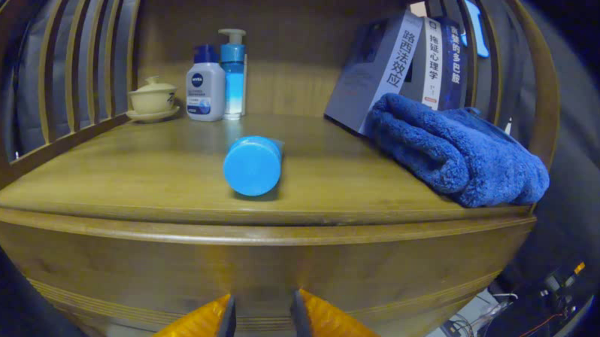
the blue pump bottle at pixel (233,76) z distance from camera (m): 0.326
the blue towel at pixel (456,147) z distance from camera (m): 0.134
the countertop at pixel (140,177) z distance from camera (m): 0.153
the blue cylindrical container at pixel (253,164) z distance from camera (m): 0.124
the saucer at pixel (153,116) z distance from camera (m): 0.320
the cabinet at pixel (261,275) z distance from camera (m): 0.130
